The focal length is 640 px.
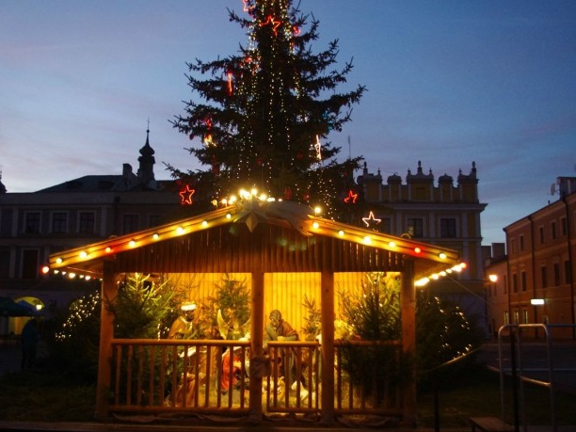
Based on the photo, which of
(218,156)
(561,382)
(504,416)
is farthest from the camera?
(218,156)

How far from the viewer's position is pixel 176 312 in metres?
12.6

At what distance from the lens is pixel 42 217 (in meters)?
52.6

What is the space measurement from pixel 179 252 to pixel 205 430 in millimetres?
2768

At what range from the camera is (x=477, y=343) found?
16.6 m

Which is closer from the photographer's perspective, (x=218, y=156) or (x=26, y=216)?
(x=218, y=156)

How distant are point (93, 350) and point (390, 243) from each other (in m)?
5.78

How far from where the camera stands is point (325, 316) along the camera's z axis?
955 centimetres

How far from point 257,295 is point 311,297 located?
4729 mm

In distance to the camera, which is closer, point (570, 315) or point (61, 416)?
point (61, 416)

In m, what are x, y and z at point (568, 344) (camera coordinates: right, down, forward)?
(17.30, 7.97, 40.33)

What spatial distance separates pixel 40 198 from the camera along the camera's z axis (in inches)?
2082

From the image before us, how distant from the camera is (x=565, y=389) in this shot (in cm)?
1418

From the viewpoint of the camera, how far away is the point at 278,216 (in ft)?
30.8

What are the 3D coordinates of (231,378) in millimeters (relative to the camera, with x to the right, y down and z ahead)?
(-822, 2344, 9260)

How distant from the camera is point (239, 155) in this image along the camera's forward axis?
1805cm

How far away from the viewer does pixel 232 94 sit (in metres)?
19.5

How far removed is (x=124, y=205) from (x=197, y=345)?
4455cm

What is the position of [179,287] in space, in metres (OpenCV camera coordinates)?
(-2.33, 1.53, 13.75)

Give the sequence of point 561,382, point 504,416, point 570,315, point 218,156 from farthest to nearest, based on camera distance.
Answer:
1. point 570,315
2. point 218,156
3. point 561,382
4. point 504,416

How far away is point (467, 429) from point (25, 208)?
50.2 meters

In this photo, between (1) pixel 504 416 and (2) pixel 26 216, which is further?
(2) pixel 26 216

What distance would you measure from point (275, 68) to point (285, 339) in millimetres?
9487
